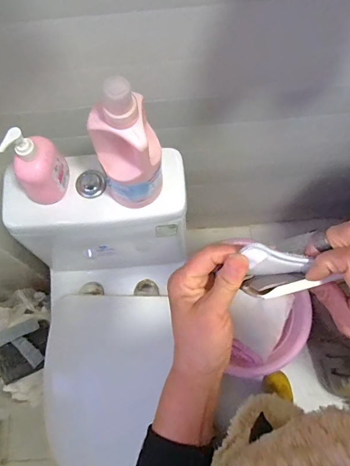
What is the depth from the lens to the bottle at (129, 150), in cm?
54.3
